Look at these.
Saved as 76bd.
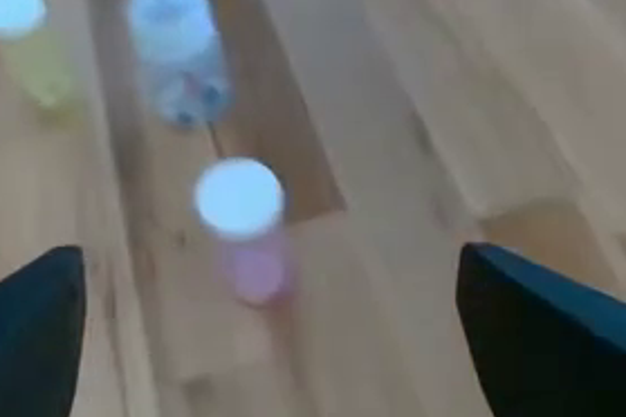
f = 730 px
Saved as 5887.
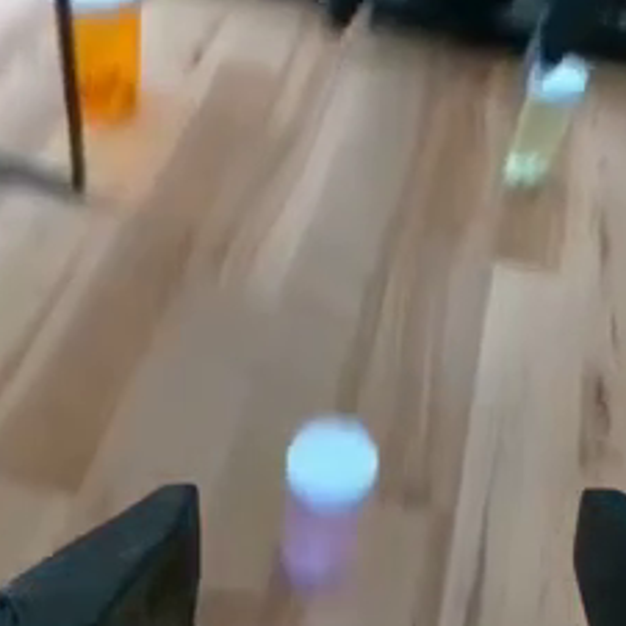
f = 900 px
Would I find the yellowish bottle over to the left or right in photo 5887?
Right

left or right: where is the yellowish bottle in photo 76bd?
Left

